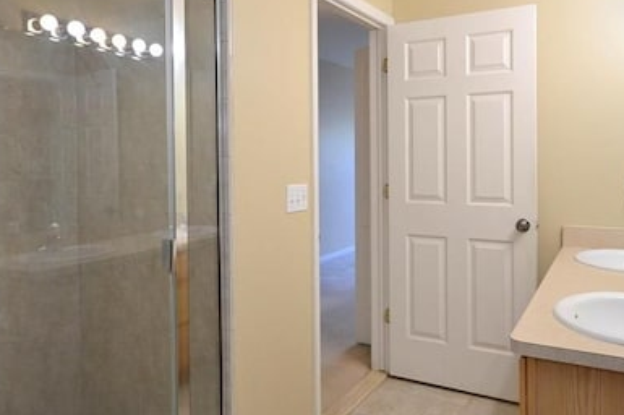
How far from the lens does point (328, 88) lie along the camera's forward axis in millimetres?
5954

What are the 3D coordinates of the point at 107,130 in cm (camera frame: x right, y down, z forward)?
(-79, -31, 190)

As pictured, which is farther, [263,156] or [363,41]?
[363,41]

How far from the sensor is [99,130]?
193 centimetres

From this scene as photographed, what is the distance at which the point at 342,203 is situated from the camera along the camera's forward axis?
261 inches

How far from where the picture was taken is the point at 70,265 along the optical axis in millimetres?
2047

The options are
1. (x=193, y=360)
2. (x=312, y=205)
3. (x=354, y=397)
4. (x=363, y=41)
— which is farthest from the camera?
(x=363, y=41)

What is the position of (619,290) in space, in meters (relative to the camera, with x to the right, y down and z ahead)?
(1.05, 0.28, 1.58)

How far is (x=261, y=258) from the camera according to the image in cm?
186

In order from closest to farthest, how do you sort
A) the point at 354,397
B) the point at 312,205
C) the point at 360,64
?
1. the point at 312,205
2. the point at 354,397
3. the point at 360,64

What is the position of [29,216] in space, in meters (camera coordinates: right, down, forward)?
(-1.08, 0.02, 1.93)

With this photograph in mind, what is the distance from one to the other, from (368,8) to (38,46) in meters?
1.52

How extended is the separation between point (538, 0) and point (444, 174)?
102 cm

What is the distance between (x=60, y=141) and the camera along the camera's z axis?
1.98m

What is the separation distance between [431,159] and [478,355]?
1.06 m

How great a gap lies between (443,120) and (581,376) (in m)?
1.60

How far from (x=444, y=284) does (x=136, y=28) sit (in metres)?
1.93

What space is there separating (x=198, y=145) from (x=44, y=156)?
2.32ft

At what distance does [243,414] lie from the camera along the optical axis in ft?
5.95

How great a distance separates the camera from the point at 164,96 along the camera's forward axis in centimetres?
167

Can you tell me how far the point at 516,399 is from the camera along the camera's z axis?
242 cm

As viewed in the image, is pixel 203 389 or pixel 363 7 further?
pixel 363 7

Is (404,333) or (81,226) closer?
(81,226)
